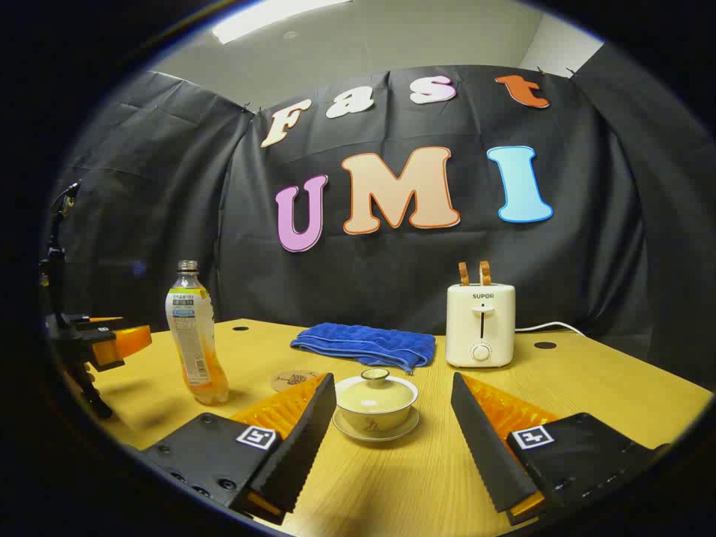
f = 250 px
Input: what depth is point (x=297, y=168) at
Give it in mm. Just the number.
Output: 925
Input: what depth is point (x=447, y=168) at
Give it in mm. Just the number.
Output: 708
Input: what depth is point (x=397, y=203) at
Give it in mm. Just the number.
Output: 760
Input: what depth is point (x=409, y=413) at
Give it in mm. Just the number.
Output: 217
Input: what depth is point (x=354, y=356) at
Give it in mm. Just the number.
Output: 468
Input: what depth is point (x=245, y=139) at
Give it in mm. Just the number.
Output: 1065
